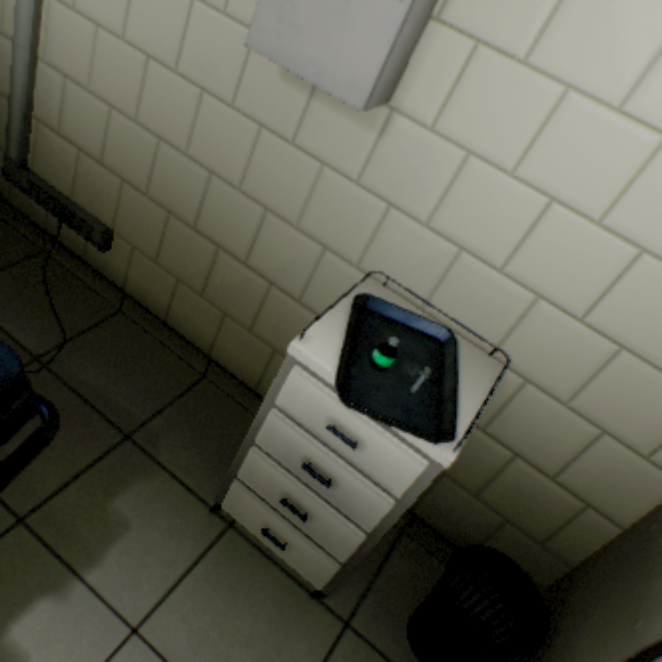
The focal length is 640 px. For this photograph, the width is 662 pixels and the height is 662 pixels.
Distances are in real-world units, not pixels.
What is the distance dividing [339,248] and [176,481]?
102 cm

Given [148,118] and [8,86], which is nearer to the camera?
[148,118]

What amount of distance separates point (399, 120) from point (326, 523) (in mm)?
1198

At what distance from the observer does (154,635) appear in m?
1.85

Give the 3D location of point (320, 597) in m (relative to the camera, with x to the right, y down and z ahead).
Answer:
(-0.05, 0.89, 2.16)

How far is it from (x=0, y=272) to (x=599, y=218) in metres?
2.30

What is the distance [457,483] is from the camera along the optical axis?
7.66 feet

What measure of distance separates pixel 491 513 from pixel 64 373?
5.43 feet

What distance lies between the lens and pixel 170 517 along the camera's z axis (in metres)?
2.15

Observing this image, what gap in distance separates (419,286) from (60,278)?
1656mm

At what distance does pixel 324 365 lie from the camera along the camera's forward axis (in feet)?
5.57

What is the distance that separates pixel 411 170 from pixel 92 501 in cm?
148

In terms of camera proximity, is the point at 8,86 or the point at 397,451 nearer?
the point at 397,451

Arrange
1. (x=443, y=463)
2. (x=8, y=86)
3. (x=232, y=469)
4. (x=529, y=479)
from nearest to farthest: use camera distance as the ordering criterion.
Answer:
(x=443, y=463) → (x=232, y=469) → (x=529, y=479) → (x=8, y=86)

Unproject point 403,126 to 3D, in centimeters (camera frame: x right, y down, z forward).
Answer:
(19, -58, 188)

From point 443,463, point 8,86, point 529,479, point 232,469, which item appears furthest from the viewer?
point 8,86

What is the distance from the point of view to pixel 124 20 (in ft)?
6.99

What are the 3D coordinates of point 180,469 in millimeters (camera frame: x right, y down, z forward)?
(-569, 513, 2301)

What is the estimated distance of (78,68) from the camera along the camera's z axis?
7.57 feet

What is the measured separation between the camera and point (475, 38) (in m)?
1.70

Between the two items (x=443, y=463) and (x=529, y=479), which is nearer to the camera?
(x=443, y=463)

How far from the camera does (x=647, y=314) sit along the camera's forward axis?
1.82 metres

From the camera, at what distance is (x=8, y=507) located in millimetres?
1920
